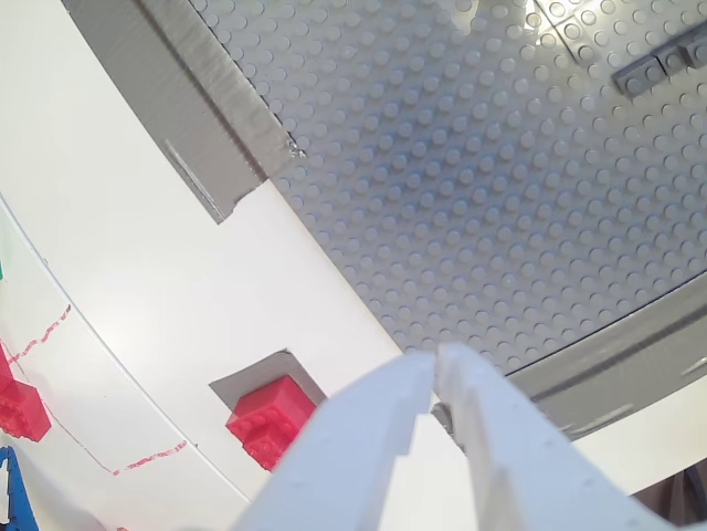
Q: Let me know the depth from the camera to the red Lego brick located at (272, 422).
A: 240 millimetres
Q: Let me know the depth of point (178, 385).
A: 271 millimetres
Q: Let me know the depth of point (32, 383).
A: 302 millimetres
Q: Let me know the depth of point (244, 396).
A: 264 millimetres
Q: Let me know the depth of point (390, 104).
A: 197 millimetres
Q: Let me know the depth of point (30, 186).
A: 243 millimetres
